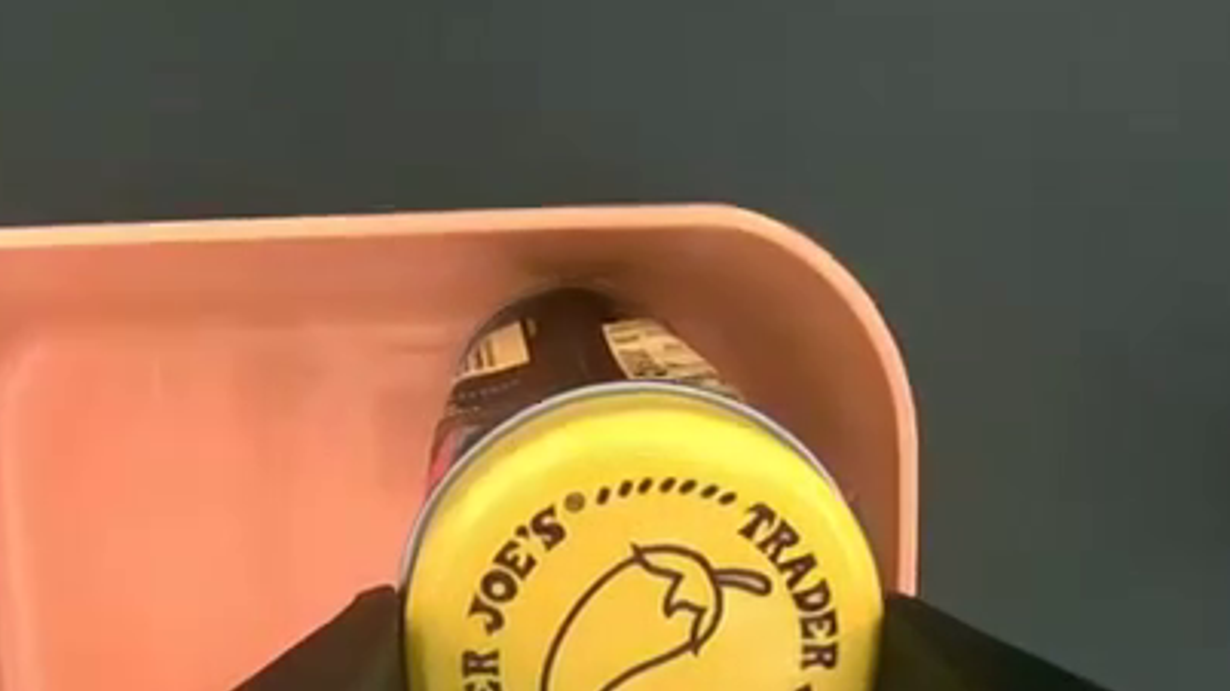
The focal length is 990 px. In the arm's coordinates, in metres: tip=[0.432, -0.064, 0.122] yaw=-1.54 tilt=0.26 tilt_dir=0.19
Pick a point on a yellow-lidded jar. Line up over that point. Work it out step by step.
Yellow-lidded jar: at (641, 619)
Spot straight below the gripper: (641, 636)
Error right in the picture ≈ -0.001 m
Error up in the picture ≈ 0.006 m
Picture right, in the arm's axes = (cos(yaw), sin(yaw)) = (cos(-1.54), sin(-1.54)) = (0.031, -1.000)
Picture up, in the arm's axes = (-sin(yaw), cos(yaw)) = (1.000, 0.031)
Move = error right × picture right + error up × picture up = -0.001 × (0.031, -1.000) + 0.006 × (1.000, 0.031) = (0.006, 0.001) m
Goal = tip + move = (0.432, -0.064) + (0.006, 0.001) = (0.438, -0.063) m
Length of the move = √(0.006² + 0.001²) = 0.006 m
Lined up before moving (within 0.02 m)? 0.006 < 0.02, so yes
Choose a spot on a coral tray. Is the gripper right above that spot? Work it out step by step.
Coral tray: at (22, 496)
Spot straight below the gripper: (641, 636)
Error right in the picture ≈ -0.140 m
Error up in the picture ≈ -0.001 m
Picture right, in the arm's axes = (cos(yaw), sin(yaw)) = (cos(-1.54), sin(-1.54)) = (0.031, -1.000)
Picture up, in the arm's axes = (-sin(yaw), cos(yaw)) = (1.000, 0.031)
Move = error right × picture right + error up × picture up = -0.140 × (0.031, -1.000) + (-0.001) × (1.000, 0.031) = (-0.005, 0.140) m
Goal = tip + move = (0.432, -0.064) + (-0.005, 0.140) = (0.427, 0.076) m
Length of the move = √((-0.005)² + 0.140²) = 0.140 m
Lined up (within 0.02 m)? 0.140 ≥ 0.02, so no
